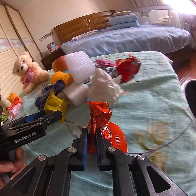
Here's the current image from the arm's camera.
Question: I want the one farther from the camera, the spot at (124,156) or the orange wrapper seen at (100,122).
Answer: The orange wrapper seen at (100,122) is further.

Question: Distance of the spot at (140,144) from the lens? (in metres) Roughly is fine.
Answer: Approximately 0.12 m.

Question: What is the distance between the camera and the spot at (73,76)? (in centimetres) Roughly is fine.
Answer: It's about 21 cm away.

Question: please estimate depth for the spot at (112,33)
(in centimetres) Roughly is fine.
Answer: It's about 61 cm away.

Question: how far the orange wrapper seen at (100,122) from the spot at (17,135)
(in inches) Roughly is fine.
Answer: Estimated: 4 in.

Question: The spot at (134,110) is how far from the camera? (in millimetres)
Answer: The camera is 163 mm from the spot at (134,110).

